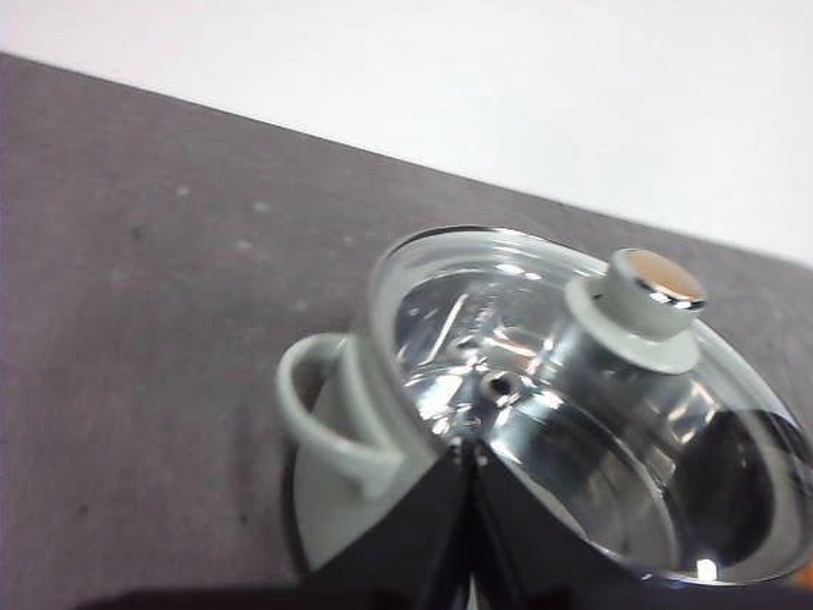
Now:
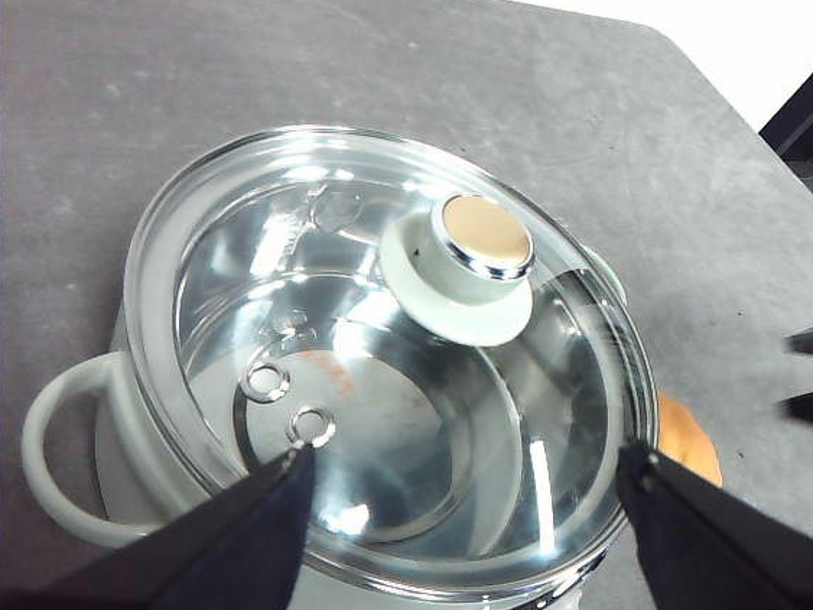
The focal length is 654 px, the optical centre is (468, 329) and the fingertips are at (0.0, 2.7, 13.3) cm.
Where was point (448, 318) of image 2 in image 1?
[624, 345]
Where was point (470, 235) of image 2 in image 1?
[650, 275]
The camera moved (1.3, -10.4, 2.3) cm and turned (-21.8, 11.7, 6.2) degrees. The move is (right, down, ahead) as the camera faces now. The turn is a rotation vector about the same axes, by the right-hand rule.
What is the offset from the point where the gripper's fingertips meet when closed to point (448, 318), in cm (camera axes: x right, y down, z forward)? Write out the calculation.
In image 1: (624, 345)
Lens distortion: small
Without the rotation = (624, 345) rotated by (21.8, -11.7, -6.2) degrees = (479, 78)
Parallax in y = 78 - 318 = -240 px
Pixels from centre = 78 - 329 = -251 px
Depth = (focal length * move down - pixels from centre * move ahead) / parallax = (654 * (-10.4) - (-251) * 2.3) / (-240) = (-6801.6 - (-577.3)) / (-240) = -6224.3 / (-240) = 25.9 cm
Right of the camera = (x - centre x) * depth / focal length = (448 - 468) * 25.9 / 654 = -0.8 cm
Down from the camera = (y - centre y) * depth / focal length = (318 - 329) * 25.9 / 654 = -0.4 cm
Offset = (right, down, depth) - fingertips = (-0.8, -0.4, 25.9) - (0.0, 2.7, 13.3) = (-0.8, -3.1, 12.6) cm
Is that point where the fingertips would close? no
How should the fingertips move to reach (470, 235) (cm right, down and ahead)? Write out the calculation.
In image 1: (650, 275)
Lens distortion: small
Without the rotation = (650, 275) rotated by (21.8, -11.7, -6.2) degrees = (502, -5)
Parallax in y = -5 - 235 = -240 px
Pixels from centre = -5 - 329 = -334 px
Depth = (focal length * move down - pixels from centre * move ahead) / parallax = (654 * (-10.4) - (-334) * 2.3) / (-240) = (-6801.6 - (-768.2)) / (-240) = -6033.4 / (-240) = 25.1 cm
Right of the camera = (x - centre x) * depth / focal length = (470 - 468) * 25.1 / 654 = 0.1 cm
Down from the camera = (y - centre y) * depth / focal length = (235 - 329) * 25.1 / 654 = -3.6 cm
Offset = (right, down, depth) - fingertips = (0.1, -3.6, 25.1) - (0.0, 2.7, 13.3) = (0.1, -6.3, 11.8) cm
Is that point where the fingertips would close? no
